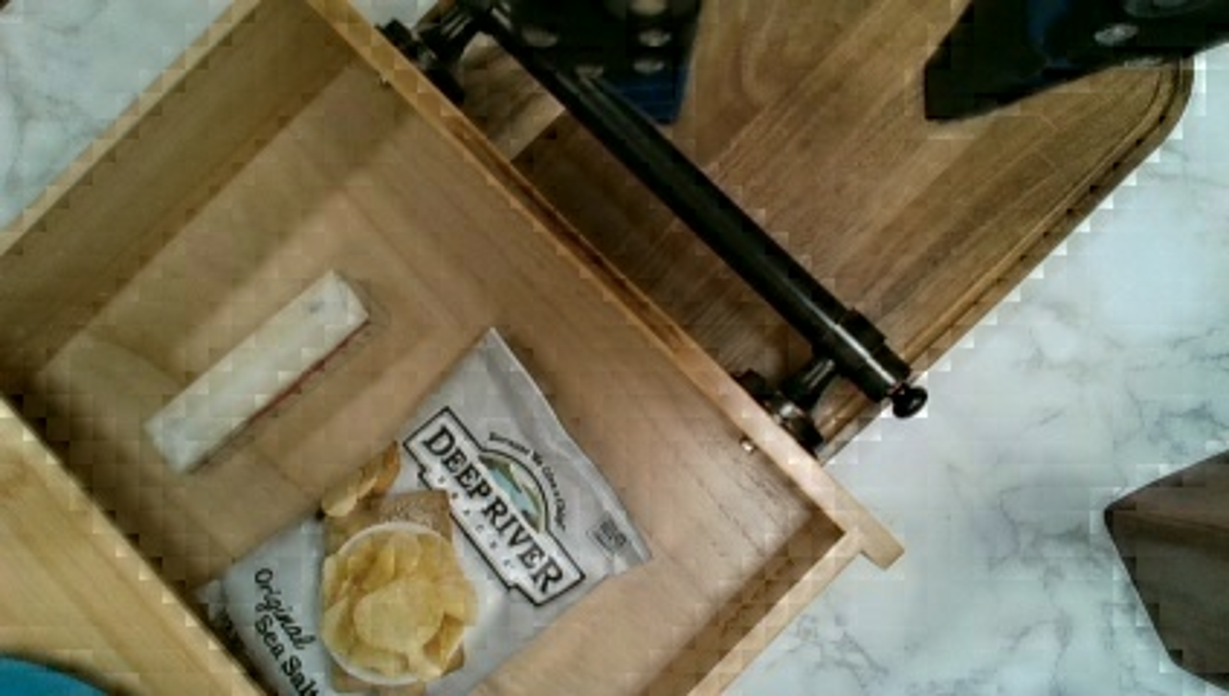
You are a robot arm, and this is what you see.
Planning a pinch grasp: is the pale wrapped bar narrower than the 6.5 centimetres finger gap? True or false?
true
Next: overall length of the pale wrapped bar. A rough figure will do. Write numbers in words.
twelve centimetres
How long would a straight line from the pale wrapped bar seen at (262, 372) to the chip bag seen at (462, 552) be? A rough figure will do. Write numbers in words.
twelve centimetres
